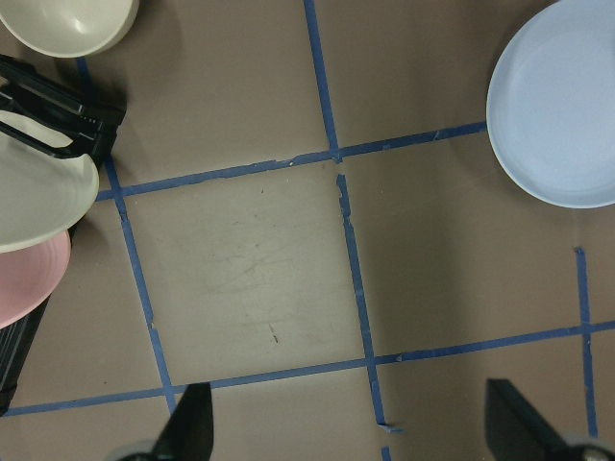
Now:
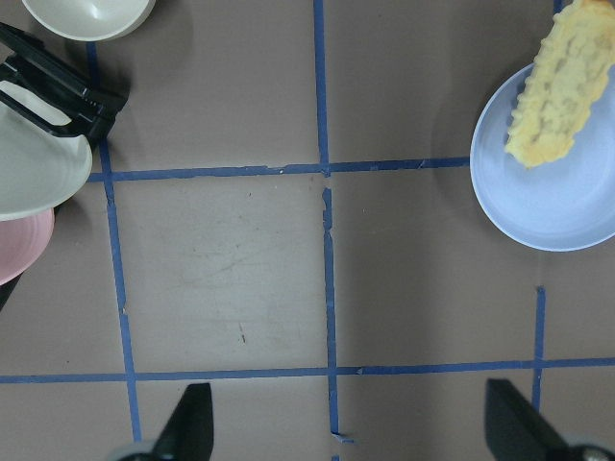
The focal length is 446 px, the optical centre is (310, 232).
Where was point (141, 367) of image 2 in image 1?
[178, 379]
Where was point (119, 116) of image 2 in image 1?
[120, 130]
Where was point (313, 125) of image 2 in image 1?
[318, 111]
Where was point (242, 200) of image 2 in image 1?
[255, 198]
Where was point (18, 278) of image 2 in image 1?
[44, 305]
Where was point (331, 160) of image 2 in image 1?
[340, 145]
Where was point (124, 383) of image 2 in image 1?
[163, 398]
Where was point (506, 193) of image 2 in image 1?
[530, 154]
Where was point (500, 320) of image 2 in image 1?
[539, 288]
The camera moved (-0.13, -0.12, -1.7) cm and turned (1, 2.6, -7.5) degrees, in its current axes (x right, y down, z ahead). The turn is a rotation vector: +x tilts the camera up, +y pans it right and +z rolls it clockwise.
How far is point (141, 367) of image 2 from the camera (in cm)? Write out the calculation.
Same point in image 1: (178, 379)
Lens distortion: small
Without the rotation = (178, 379) rotated by (-1, -2.6, 7.5) degrees = (136, 370)
Parallax in x = 136 - 141 = -5 px, too small to triangulate
Estimated depth ≈ 53.3 cm
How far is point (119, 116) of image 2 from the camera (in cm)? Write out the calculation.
Same point in image 1: (120, 130)
Lens distortion: small
Without the rotation = (120, 130) rotated by (-1, -2.6, 7.5) degrees = (111, 111)
Parallax in x = 111 - 119 = -8 px, too small to triangulate
Estimated depth ≈ 48.1 cm
